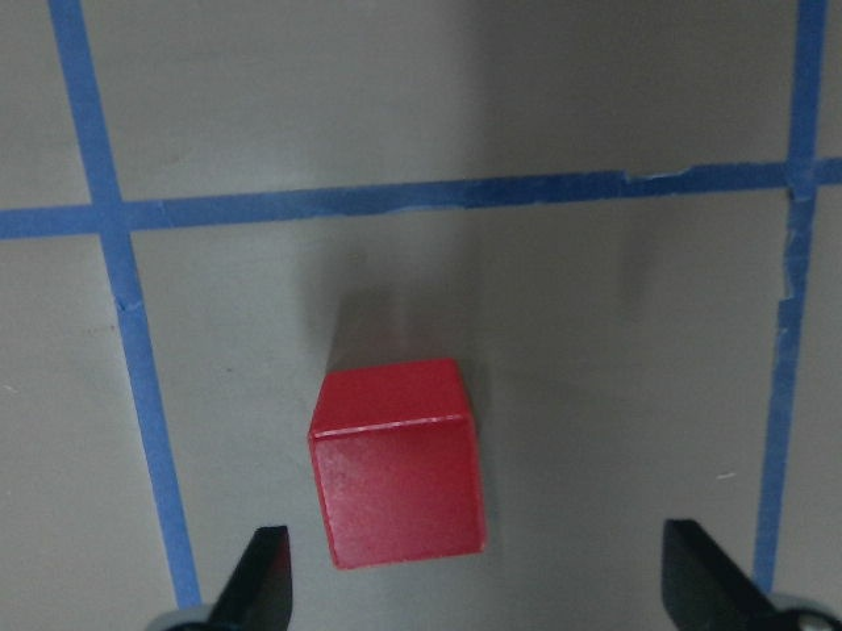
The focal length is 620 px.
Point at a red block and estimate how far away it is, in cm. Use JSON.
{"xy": [392, 434], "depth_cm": 17.6}
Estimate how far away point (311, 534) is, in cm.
24.8
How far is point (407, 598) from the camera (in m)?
0.259
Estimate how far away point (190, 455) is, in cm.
23.4
